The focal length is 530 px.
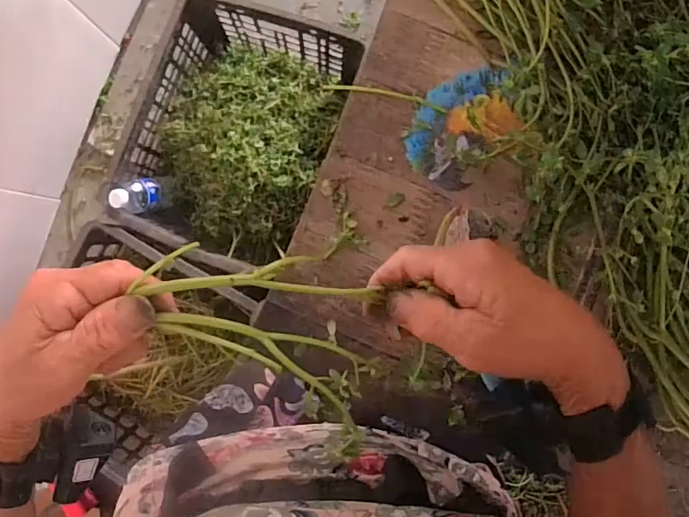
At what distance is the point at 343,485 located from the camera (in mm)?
329

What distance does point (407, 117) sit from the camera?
1.264ft

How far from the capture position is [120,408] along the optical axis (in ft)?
3.610

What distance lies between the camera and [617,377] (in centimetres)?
24.9

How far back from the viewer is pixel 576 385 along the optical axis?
0.819 feet

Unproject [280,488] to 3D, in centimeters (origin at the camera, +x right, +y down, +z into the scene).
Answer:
(-3.4, 15.0, 31.9)

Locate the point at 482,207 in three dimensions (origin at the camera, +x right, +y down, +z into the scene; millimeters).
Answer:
(105, -36, 388)

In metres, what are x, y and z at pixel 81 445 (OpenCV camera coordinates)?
(-0.142, 0.112, 0.259)

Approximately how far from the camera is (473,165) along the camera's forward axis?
1.269ft

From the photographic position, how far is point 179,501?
1.099ft

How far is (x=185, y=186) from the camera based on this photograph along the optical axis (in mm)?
951

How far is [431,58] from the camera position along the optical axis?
1.257 ft
